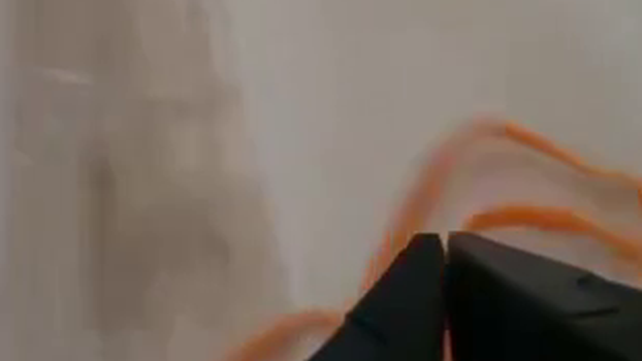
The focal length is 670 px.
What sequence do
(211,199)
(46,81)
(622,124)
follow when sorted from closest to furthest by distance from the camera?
(622,124), (211,199), (46,81)

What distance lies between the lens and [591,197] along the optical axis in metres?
0.125

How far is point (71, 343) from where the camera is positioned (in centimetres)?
14.8

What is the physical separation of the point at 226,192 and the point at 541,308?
9.2 cm

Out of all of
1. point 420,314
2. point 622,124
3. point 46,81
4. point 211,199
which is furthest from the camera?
point 46,81

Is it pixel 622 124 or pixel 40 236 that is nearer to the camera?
pixel 622 124

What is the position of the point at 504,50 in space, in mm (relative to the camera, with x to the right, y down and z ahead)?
(41, -29, 145)

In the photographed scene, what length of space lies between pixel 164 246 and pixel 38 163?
0.151ft

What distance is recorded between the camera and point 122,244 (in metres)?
0.155

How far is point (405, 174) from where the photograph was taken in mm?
140

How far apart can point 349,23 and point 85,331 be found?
0.299 feet

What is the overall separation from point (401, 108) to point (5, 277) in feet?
0.325

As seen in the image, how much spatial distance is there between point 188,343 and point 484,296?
7.6 cm

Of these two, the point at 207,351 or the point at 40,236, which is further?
the point at 40,236

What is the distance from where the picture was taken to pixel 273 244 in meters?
0.143

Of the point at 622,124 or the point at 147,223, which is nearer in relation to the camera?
the point at 622,124

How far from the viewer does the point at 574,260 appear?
0.122 meters

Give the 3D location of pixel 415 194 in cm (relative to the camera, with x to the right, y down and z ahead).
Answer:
(2.0, 0.3, 13.7)

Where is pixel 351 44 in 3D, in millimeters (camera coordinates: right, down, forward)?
(8, -33, 158)

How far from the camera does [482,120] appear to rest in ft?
0.457

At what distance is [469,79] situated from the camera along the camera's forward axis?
0.145 meters

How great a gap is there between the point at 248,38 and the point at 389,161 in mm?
53

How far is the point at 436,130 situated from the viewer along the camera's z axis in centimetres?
14.2
